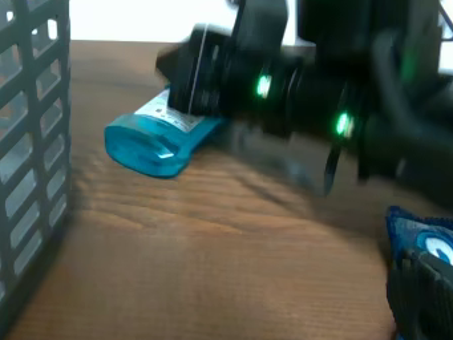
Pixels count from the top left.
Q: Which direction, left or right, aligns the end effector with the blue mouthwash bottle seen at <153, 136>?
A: left
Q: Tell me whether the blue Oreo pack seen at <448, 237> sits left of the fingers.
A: no
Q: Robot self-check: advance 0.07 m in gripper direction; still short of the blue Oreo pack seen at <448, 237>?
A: yes
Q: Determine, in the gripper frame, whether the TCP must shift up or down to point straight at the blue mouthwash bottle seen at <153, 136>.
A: down
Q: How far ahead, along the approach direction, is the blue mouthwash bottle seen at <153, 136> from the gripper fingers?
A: about 0.238 m
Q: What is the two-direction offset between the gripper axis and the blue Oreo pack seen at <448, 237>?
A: right by 0.177 m / down by 0.124 m
